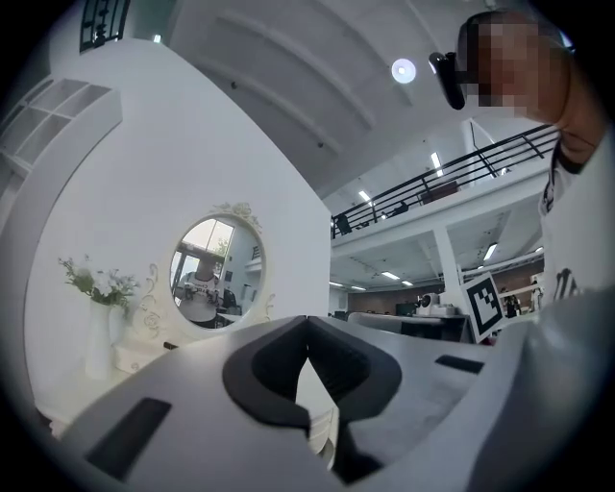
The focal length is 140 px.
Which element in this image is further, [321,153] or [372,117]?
[321,153]

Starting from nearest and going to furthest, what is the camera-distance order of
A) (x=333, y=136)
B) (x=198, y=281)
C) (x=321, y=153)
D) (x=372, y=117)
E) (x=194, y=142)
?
(x=198, y=281), (x=194, y=142), (x=372, y=117), (x=333, y=136), (x=321, y=153)

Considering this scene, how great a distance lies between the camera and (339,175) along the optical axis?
4.811m

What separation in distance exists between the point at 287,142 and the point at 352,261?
14.259ft

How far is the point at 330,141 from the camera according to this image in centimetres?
398.8

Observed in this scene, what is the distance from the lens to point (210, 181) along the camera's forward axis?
69.6 cm

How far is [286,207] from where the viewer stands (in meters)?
1.039

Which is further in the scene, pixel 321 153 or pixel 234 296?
pixel 321 153

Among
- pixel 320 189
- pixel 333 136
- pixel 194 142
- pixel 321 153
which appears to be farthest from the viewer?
pixel 320 189

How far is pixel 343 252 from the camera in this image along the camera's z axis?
137.87 inches

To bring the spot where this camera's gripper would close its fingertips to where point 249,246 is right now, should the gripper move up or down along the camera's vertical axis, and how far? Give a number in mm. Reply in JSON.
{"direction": "up", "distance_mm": 52}

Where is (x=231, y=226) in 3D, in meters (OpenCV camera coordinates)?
(-0.404, -0.108, 0.737)

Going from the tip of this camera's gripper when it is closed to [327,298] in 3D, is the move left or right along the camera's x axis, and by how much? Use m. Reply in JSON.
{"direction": "right", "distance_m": 0.167}

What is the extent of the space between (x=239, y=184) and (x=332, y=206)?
5.488 meters

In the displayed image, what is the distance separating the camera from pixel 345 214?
13.139 feet

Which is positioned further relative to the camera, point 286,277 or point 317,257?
point 317,257

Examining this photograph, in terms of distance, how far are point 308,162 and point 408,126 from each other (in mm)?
3361

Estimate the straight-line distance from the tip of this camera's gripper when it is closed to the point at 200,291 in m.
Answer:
0.682

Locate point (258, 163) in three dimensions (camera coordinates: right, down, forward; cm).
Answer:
(-35.2, -61.3, 96.8)

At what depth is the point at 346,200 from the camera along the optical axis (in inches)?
218.06

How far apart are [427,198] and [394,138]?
2344 millimetres

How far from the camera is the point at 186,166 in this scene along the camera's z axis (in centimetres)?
61.9

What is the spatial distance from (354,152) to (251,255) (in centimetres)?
480.7

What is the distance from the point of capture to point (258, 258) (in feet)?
2.655

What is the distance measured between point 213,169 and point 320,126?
443.2 centimetres

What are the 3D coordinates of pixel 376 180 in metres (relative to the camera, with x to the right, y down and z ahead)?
(2.462, -2.305, 4.516)

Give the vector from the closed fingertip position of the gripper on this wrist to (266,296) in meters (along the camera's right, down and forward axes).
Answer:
(-0.221, 0.223, 0.649)
